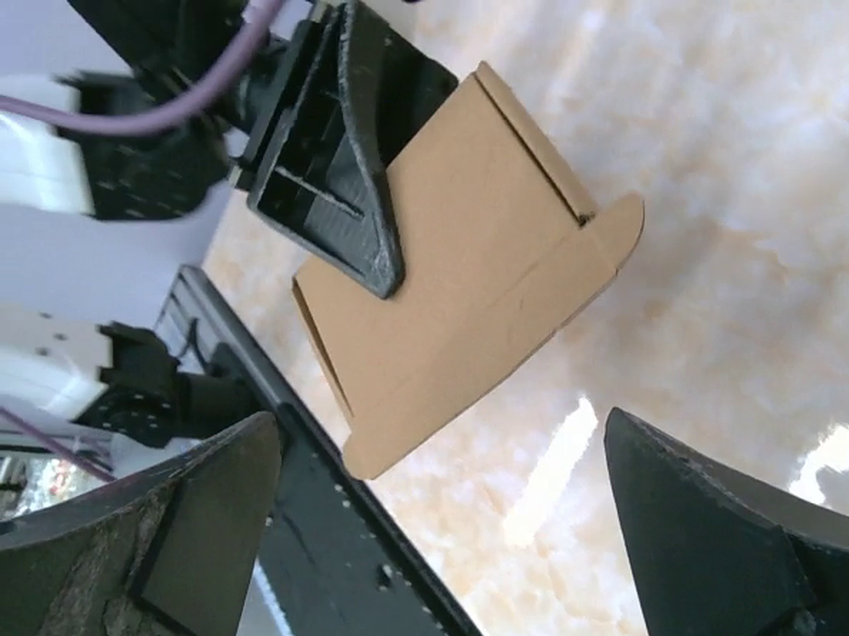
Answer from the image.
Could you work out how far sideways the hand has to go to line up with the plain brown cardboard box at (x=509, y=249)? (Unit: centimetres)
Right by 2 centimetres.
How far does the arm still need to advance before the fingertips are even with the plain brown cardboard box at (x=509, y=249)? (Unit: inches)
3 inches.
